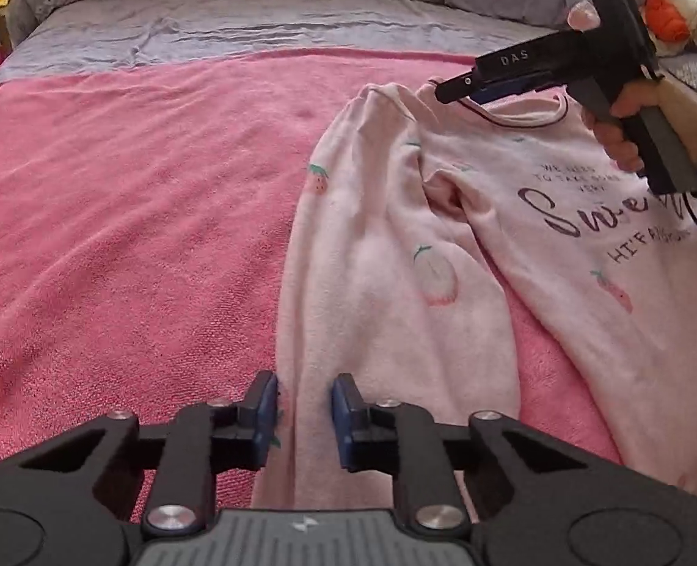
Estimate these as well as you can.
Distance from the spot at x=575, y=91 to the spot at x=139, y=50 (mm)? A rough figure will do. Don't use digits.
five hundred fifteen millimetres
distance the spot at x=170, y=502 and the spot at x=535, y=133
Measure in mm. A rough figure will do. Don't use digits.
four hundred thirty-one millimetres
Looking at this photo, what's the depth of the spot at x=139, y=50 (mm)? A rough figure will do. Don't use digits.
four hundred ninety-eight millimetres
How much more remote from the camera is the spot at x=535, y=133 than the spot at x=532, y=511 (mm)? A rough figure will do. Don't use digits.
three hundred thirty-five millimetres
